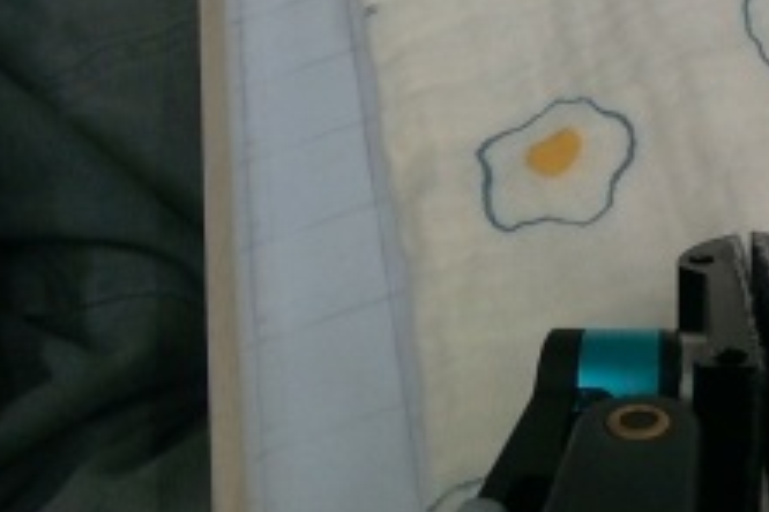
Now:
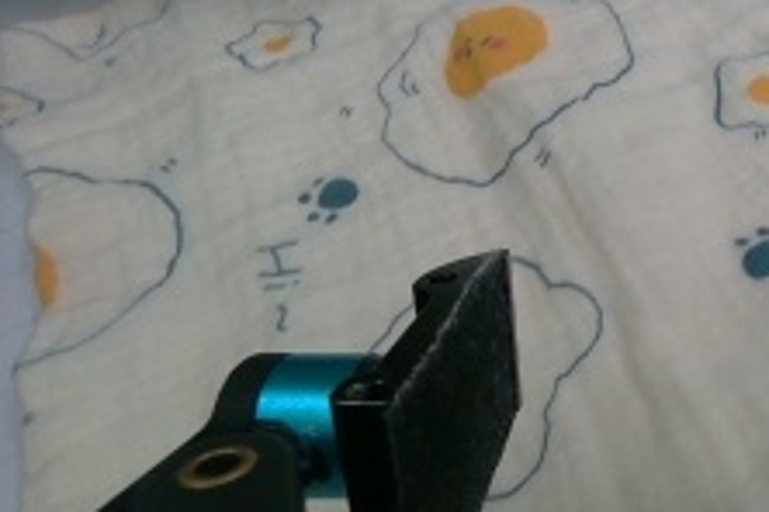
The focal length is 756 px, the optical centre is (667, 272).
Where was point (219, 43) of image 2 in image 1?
out of view
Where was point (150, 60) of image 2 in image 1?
out of view
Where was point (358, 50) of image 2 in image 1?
out of view
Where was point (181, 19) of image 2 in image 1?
out of view
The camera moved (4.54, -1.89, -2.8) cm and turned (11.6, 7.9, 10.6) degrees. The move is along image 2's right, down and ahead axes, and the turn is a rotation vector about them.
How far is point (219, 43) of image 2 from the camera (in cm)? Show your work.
In image 1: out of view, so can't triangulate
Estimated depth: about 24.6 cm
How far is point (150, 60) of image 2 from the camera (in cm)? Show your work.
In image 1: out of view, so can't triangulate
Estimated depth: about 24.5 cm
